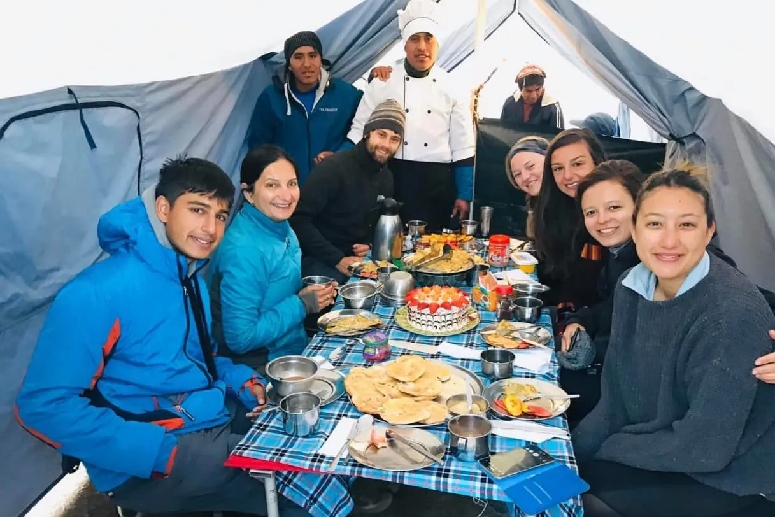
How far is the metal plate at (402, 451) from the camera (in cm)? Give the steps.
Edge pixels: (348, 447), (445, 450)
Actual size across the view: about 28.1 cm
Size in pixels = sqrt((445 - 348)^2 + (450 - 447)^2) = 97 px
Focal length: about 570 px
Distance = focal length * actual size / size in pixels = 570 * 28.1 / 97 = 165.1 cm
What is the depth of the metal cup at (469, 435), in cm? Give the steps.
Edge pixels: (469, 414), (469, 461)
Actual size across the view: about 13.7 cm
Size in pixels = 461 - 414 = 47 px
Distance = focal length * actual size / size in pixels = 570 * 13.7 / 47 = 166.1 cm
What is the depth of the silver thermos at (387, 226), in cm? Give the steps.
Edge pixels: (391, 198), (385, 260)
Actual size across the view: about 37.9 cm
Size in pixels = sqrt((391 - 385)^2 + (260 - 198)^2) = 62 px
Distance = focal length * actual size / size in pixels = 570 * 37.9 / 62 = 348.4 cm
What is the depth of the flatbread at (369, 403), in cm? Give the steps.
Edge pixels: (350, 401), (389, 398)
Actual size across the view: about 12.9 cm
Size in pixels = sqrt((389 - 350)^2 + (401 - 398)^2) = 39 px
Distance = focal length * actual size / size in pixels = 570 * 12.9 / 39 = 188.5 cm
